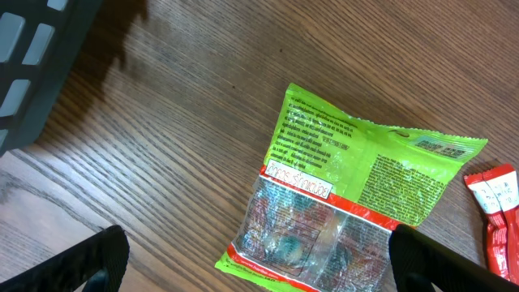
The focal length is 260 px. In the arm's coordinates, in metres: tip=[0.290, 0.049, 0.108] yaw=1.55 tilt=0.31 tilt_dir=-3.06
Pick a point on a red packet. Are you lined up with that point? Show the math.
Red packet: pixel (483, 194)
Spot straight below the gripper: (263, 171)
Error right in the image ≈ 0.174 m
Error up in the image ≈ -0.017 m
Image right, in the arm's axes = (cos(yaw), sin(yaw)) = (cos(1.55), sin(1.55)) = (0.021, 1.000)
Image up, in the arm's axes = (-sin(yaw), cos(yaw)) = (-1.000, 0.021)
Move = error right × image right + error up × image up = 0.174 × (0.021, 1.000) + (-0.017) × (-1.000, 0.021) = (0.021, 0.174) m
New position = tip + move = (0.290, 0.049) + (0.021, 0.174) = (0.311, 0.223) m
Length of the move = √(0.021² + 0.174²) = 0.175 m
Lined up (within 0.02 m)? 0.175 ≥ 0.02, so no
